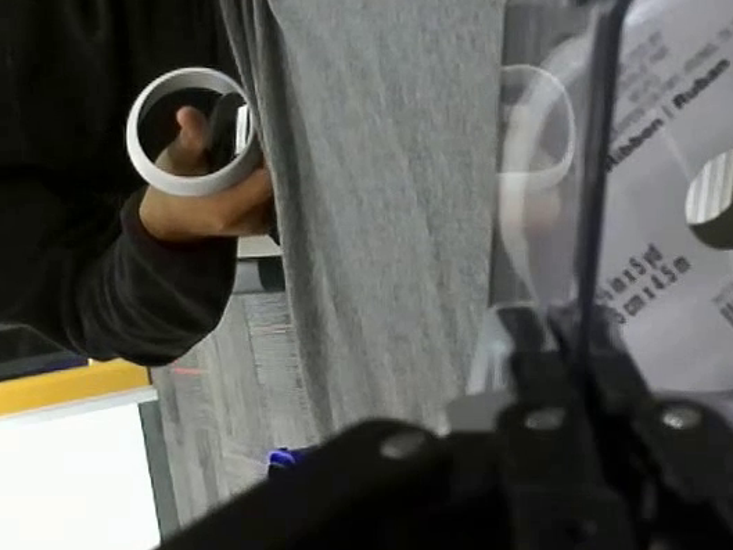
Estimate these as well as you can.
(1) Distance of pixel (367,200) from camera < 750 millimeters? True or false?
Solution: true
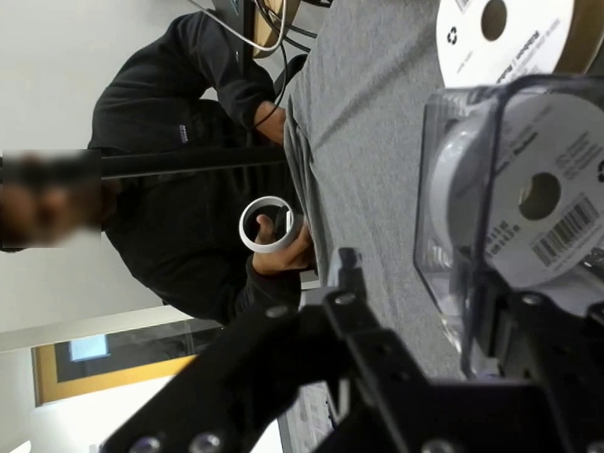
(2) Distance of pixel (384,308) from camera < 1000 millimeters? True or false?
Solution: true
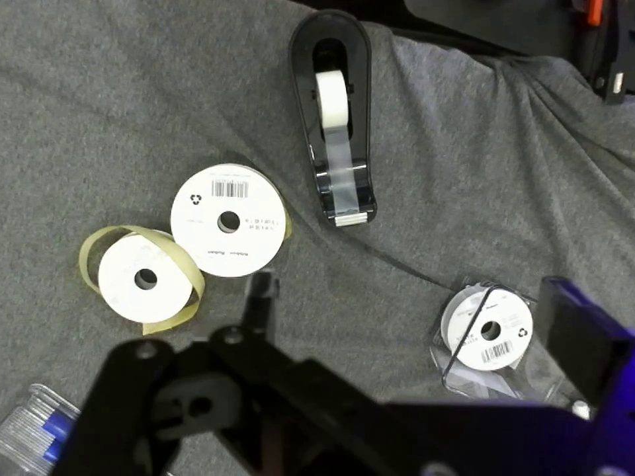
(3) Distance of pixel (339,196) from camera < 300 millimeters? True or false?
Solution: false
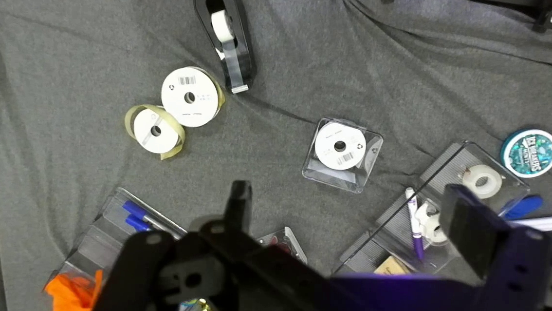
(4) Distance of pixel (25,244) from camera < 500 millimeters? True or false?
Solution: false
